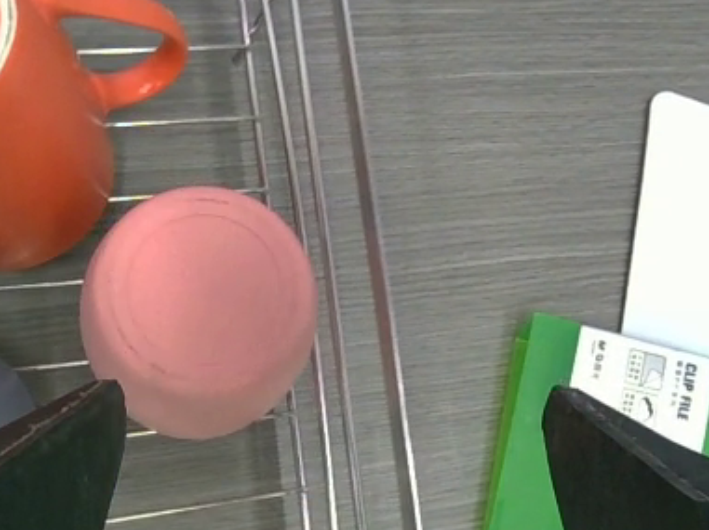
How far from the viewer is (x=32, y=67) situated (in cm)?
18.3

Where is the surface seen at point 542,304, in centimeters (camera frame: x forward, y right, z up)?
(33.7, 8.7, -1.8)

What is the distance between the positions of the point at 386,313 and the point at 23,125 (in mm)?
109

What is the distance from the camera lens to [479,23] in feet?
1.170

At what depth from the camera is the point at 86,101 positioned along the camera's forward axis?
22.7cm

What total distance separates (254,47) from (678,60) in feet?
0.708

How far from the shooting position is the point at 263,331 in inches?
6.85

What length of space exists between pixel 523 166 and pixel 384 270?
16.6cm

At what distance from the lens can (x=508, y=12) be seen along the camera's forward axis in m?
0.362

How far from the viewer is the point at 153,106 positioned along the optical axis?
0.312 m

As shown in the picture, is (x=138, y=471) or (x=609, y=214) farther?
(x=609, y=214)

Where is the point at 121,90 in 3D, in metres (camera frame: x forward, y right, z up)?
(0.262, -0.083, 0.062)

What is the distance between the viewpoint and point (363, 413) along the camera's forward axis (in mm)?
309

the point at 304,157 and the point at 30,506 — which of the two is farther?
the point at 304,157

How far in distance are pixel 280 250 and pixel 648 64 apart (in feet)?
0.901

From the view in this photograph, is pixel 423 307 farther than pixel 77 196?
Yes

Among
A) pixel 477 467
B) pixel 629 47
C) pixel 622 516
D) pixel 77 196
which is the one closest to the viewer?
pixel 622 516

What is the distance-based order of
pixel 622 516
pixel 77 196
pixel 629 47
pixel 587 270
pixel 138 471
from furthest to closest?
pixel 629 47, pixel 587 270, pixel 138 471, pixel 77 196, pixel 622 516

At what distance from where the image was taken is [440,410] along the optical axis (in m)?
0.317

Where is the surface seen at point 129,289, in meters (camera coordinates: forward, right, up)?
(0.168, -0.052, -0.006)

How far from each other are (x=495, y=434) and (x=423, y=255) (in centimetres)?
8.6

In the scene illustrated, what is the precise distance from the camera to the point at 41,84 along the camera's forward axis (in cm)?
19.0

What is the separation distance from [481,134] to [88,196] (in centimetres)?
18.3
